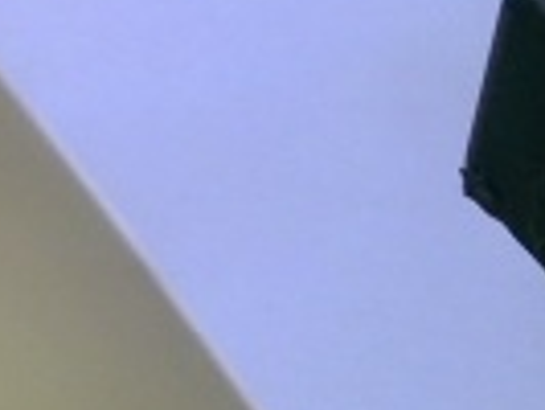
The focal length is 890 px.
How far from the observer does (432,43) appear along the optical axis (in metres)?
0.473

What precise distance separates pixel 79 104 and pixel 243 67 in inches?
3.35

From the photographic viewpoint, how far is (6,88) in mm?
168

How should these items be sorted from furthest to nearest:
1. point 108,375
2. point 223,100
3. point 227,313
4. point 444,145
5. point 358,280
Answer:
point 444,145
point 223,100
point 358,280
point 227,313
point 108,375

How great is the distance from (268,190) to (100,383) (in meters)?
0.195

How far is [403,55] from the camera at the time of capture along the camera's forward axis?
0.459m

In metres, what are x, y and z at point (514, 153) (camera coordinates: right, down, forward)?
(0.023, -0.006, 0.098)

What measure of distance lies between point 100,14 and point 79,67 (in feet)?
0.128

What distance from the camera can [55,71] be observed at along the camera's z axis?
1.224 ft

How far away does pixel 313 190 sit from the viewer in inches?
15.05

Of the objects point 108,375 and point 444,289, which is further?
point 444,289

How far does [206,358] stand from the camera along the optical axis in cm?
15.5

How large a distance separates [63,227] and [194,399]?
0.041 m

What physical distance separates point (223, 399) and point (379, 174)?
258mm

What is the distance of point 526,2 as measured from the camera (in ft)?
0.311

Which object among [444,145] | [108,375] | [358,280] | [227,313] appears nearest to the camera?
[108,375]

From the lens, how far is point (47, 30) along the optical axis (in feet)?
1.273

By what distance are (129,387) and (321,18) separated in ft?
1.023

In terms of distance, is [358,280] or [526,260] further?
[526,260]

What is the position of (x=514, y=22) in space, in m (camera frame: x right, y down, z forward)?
(0.023, -0.019, 0.096)

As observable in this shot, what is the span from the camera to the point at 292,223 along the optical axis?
36.8 cm

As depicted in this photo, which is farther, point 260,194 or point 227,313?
point 260,194

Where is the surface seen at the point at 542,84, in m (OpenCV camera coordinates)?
(0.025, -0.012, 0.094)
